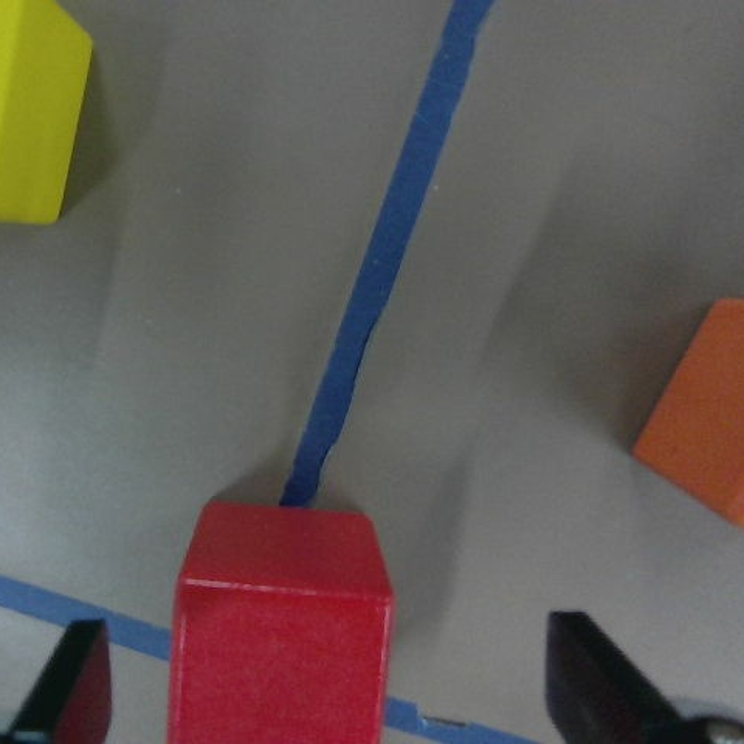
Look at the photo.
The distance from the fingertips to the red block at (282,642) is 1.1 centimetres.
